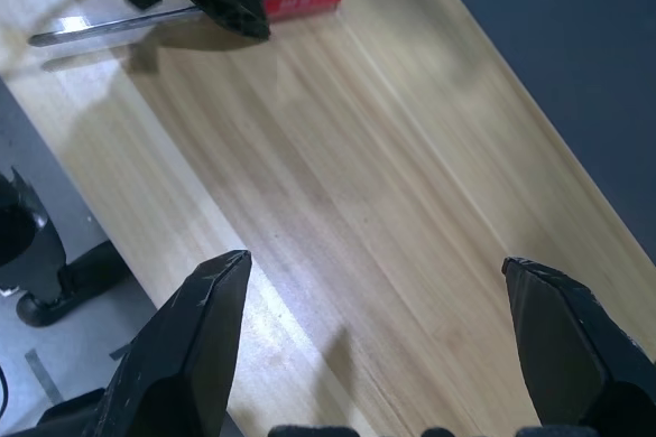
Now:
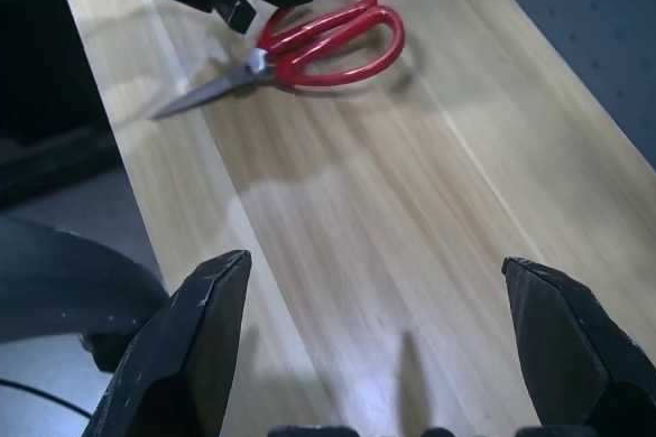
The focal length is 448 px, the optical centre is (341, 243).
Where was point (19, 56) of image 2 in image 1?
out of view
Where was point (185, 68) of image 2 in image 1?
out of view
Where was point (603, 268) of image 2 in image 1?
[418, 76]
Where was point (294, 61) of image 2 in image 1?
out of view
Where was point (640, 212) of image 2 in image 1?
[444, 34]
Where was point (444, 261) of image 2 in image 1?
[291, 73]
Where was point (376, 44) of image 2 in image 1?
out of view
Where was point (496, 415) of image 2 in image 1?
[344, 187]
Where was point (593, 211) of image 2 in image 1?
[409, 33]
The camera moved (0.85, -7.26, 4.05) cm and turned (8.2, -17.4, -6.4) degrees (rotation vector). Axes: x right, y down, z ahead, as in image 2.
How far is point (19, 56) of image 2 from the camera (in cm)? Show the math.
Same point in image 1: out of view, so can't triangulate
Estimated depth: about 77.5 cm
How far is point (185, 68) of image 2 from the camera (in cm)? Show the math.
Same point in image 1: out of view, so can't triangulate
Estimated depth: about 29.2 cm
